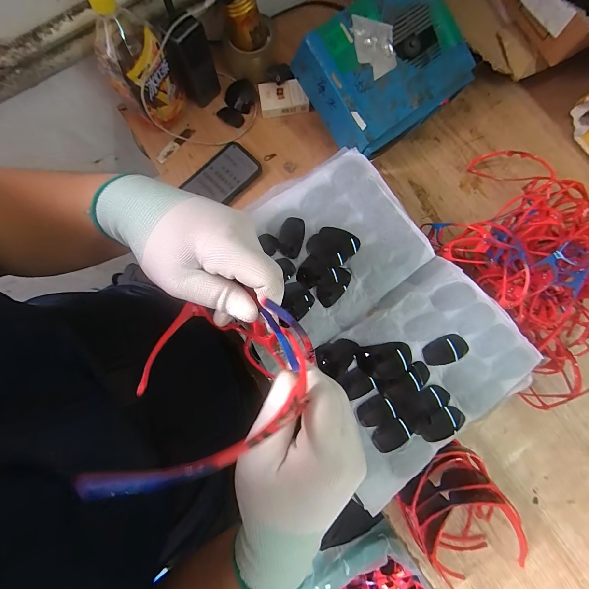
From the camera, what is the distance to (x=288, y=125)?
0.558 m

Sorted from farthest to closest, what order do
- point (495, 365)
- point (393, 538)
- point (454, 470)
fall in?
point (393, 538)
point (454, 470)
point (495, 365)

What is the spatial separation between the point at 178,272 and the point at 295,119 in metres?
0.492

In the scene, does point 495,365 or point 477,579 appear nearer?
point 495,365

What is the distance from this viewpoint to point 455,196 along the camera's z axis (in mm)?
536

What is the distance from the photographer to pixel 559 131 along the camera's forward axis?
1.829ft

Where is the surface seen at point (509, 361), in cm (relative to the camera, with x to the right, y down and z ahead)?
(26.7, 8.3, 36.9)

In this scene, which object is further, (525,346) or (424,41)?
(424,41)

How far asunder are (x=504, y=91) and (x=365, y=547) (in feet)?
2.855

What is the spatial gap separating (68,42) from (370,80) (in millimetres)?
461

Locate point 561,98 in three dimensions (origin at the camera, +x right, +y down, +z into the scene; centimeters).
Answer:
(51.5, -38.0, 56.4)

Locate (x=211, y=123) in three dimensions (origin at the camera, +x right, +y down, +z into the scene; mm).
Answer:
(-161, -332, 560)

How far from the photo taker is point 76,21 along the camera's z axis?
16.41 inches

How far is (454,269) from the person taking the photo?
1.266 ft

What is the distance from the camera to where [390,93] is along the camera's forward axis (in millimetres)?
452

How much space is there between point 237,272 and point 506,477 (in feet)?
1.773

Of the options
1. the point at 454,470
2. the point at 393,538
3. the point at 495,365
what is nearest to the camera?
the point at 495,365

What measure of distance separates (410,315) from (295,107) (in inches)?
17.24

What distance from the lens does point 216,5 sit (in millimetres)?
456

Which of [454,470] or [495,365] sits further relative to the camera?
[454,470]

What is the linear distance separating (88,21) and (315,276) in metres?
0.506

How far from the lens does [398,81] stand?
454mm

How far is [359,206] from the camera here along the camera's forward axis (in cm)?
40.4
